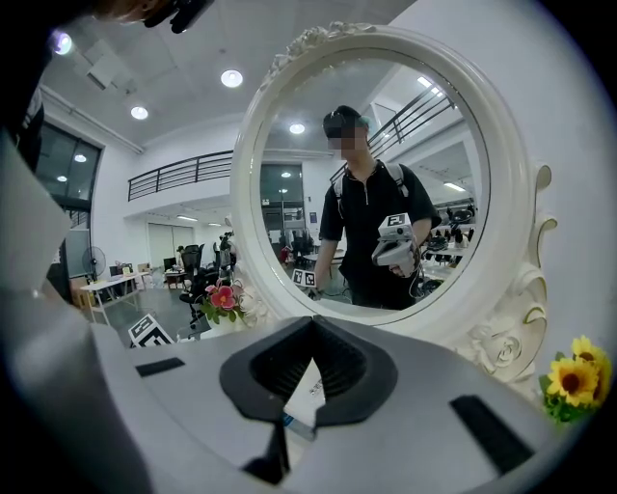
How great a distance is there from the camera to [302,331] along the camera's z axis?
88 millimetres

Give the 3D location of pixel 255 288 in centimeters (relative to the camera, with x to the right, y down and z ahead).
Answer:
(-12.3, 9.4, 30.8)

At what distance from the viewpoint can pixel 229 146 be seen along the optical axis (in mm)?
3189

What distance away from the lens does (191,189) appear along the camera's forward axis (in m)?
3.007

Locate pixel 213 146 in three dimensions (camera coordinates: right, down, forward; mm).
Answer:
(-2660, -2748, 3086)

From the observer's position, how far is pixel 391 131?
2955mm

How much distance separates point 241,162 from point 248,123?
10.4cm

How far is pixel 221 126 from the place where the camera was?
120.69 inches

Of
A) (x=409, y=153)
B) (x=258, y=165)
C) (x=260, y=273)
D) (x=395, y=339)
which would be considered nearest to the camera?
(x=395, y=339)

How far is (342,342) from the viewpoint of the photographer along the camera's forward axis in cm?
7.1

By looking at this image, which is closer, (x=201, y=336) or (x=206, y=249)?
(x=201, y=336)

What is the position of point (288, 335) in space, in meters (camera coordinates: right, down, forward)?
(-0.013, 0.051, 0.077)

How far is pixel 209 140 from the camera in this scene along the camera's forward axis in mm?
3046

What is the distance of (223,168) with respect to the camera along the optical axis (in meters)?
3.180

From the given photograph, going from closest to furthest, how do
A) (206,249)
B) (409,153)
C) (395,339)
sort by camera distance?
(395,339), (206,249), (409,153)

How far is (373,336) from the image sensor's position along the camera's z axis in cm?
7.2

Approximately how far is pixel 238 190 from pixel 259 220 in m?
0.094

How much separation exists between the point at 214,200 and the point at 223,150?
1.403 metres

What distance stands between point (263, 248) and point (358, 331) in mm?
291

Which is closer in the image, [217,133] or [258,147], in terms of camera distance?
[258,147]

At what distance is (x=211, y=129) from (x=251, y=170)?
4.917 m

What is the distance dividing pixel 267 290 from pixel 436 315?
0.288 m
